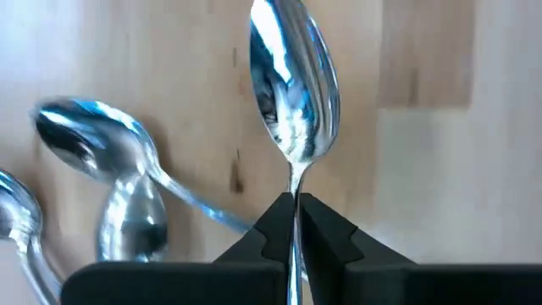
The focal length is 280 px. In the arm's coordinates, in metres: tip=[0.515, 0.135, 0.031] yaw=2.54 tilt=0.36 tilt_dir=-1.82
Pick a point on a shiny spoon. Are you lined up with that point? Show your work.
Shiny spoon: pixel (291, 85)
Going straight down, the gripper lands at: (301, 190)
Gap right in the picture ≈ -0.002 m
Gap up in the picture ≈ 0.046 m
Picture right, in the arm's axes = (cos(yaw), sin(yaw)) = (cos(2.54), sin(2.54)) = (-0.824, 0.566)
Picture up, in the arm's axes = (-sin(yaw), cos(yaw)) = (-0.566, -0.824)
Move = gap right * picture right + gap up * picture up = -0.002 * (-0.824, 0.566) + 0.046 * (-0.566, -0.824) = (-0.024, -0.039) m
New position = tip + move = (0.515, 0.135) + (-0.024, -0.039) = (0.491, 0.096) m
Distance to move = sqrt((-0.024)^2 + (-0.039)^2) = 0.046 m
Lined up (within 0.02 m)? 0.046 >= 0.02, so no
